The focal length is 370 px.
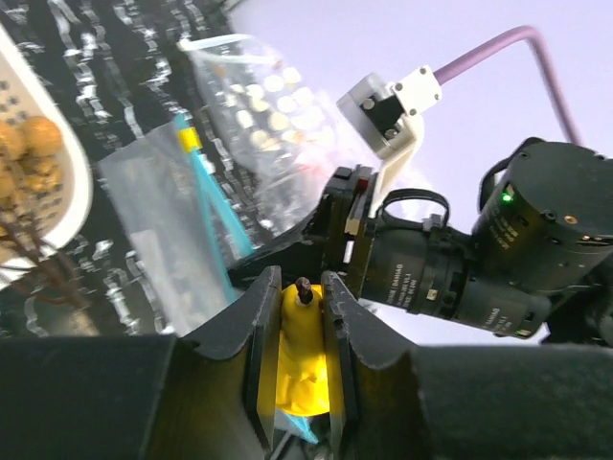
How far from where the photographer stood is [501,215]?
17.3 cm

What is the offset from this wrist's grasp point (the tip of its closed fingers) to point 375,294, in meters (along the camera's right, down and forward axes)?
(0.043, 0.018, 0.079)

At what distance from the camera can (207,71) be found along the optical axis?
56.2cm

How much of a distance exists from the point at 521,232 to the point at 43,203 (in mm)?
302

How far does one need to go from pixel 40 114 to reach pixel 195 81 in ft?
1.113

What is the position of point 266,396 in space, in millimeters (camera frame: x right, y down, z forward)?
(-10, 41, 93)

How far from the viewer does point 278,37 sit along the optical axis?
2.524 ft

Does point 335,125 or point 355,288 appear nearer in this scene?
point 355,288

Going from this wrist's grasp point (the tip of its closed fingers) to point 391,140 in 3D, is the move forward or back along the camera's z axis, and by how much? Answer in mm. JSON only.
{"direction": "forward", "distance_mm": 44}

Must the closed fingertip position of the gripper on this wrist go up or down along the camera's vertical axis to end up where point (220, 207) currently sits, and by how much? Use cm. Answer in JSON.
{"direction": "up", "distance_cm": 3.7}

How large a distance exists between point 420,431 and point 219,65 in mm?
635

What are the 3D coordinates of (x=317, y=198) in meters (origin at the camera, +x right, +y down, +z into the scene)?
(0.016, -0.058, 0.623)

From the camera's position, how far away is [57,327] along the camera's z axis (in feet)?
1.011

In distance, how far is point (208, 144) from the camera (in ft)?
1.810

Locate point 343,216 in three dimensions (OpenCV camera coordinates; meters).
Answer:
(0.020, -0.010, 0.215)

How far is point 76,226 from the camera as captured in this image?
0.261 metres

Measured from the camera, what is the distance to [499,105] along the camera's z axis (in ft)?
2.116

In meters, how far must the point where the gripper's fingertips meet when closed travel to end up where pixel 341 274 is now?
0.082

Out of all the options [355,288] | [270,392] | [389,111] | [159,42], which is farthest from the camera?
[159,42]

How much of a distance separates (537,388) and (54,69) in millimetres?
484

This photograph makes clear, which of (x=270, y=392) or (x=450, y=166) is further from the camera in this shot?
(x=450, y=166)

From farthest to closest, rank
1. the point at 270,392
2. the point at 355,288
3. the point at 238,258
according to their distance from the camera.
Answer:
the point at 238,258 → the point at 355,288 → the point at 270,392

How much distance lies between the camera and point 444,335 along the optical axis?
0.807 m

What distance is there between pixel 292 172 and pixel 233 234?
1.178ft

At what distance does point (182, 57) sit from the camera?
0.567 metres

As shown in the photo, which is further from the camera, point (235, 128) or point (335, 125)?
point (335, 125)

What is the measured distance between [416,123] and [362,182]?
5.4 centimetres
